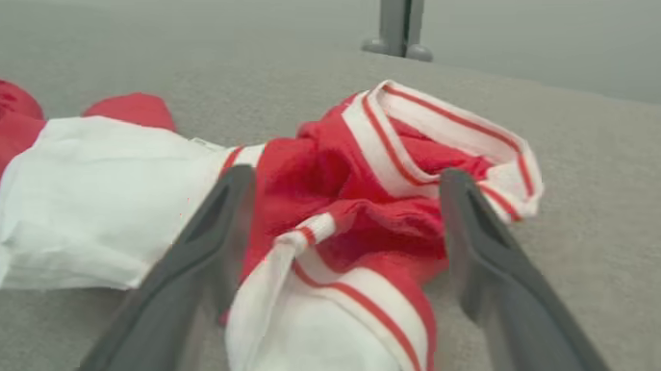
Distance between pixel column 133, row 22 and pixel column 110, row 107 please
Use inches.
8.6 in or so.
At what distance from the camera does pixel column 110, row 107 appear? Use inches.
Pixel column 110, row 107 sits about 11.7 in away.
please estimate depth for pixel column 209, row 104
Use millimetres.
The depth is 338 mm.
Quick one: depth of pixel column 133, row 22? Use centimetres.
That's 47.1 cm.
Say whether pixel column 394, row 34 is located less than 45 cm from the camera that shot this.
no
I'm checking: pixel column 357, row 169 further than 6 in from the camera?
yes
